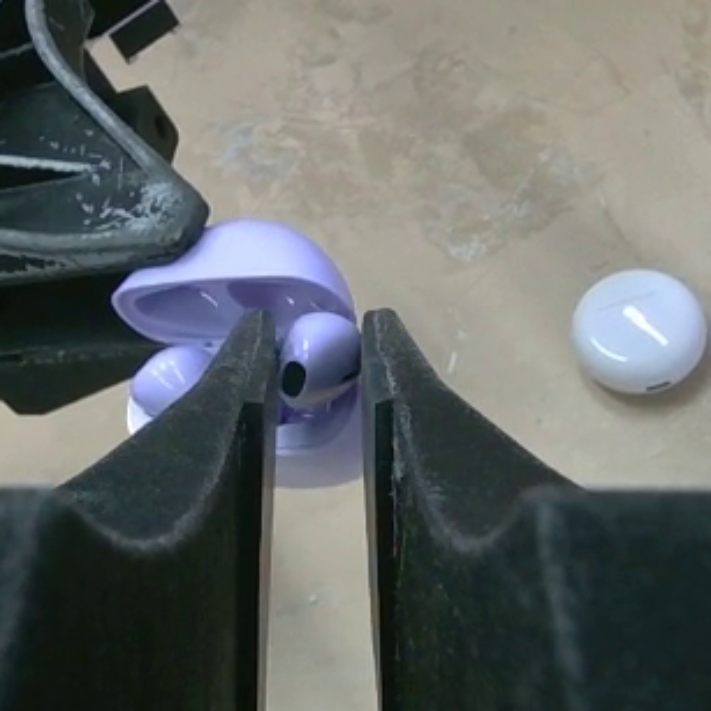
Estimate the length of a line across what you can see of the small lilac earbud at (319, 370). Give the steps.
Real size ≈ 1.6 cm
Opposite edges: (319, 313), (319, 408)
Size in pixels = 408 − 313 = 95 px
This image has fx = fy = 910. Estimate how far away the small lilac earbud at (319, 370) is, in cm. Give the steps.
Distance = focal length × real size ÷ size in pixels = 910 × 1.6 ÷ 95 = 15.3 cm
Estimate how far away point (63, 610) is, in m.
0.039
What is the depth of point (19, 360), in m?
0.202
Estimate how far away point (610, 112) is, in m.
0.429
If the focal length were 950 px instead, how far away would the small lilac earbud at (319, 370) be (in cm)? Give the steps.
Distance = focal length × real size ÷ size in pixels = 950 × 1.6 ÷ 95 = 16.0 cm
